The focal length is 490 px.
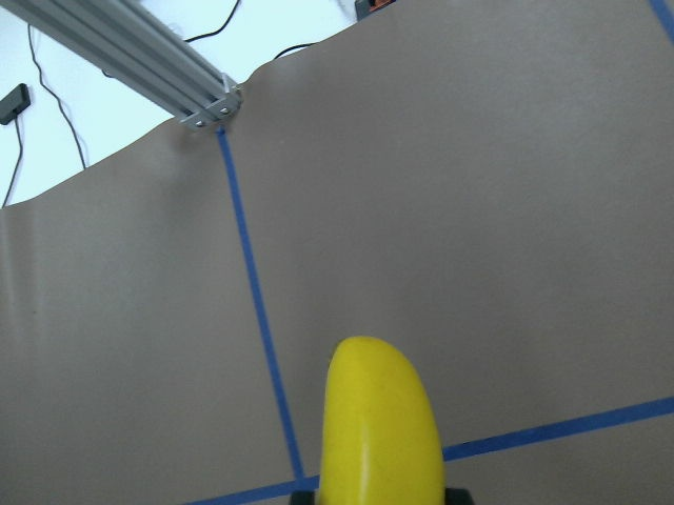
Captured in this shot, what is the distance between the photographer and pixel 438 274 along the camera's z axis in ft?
1.298

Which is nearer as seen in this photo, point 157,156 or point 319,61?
point 319,61

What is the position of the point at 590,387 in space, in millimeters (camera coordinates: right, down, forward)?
(176, 95, 337)

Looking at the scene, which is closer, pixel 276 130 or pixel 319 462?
pixel 319 462

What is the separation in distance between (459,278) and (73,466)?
44.8 cm

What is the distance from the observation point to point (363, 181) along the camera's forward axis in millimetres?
440

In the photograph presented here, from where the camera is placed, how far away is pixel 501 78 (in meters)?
0.407

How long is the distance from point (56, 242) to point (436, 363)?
1.582 feet

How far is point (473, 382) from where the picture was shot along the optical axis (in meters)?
0.368

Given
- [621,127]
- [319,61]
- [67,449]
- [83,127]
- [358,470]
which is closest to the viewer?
[358,470]

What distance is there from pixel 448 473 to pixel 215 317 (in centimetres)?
25.3

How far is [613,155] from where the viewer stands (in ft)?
1.181

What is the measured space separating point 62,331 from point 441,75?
1.626ft

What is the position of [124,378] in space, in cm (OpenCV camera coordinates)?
(-22.2, 13.4, 50.8)

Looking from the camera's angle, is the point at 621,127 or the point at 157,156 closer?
the point at 621,127

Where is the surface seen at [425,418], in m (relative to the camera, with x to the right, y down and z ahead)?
(0.028, 0.054, 0.156)

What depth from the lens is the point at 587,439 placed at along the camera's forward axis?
1.087ft

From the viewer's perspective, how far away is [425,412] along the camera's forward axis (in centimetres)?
15.8

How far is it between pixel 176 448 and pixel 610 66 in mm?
501

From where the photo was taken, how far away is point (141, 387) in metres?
0.497

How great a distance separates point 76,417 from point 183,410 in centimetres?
14.7

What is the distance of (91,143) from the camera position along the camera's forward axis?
30.44 inches

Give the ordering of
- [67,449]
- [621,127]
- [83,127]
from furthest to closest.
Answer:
[83,127], [67,449], [621,127]
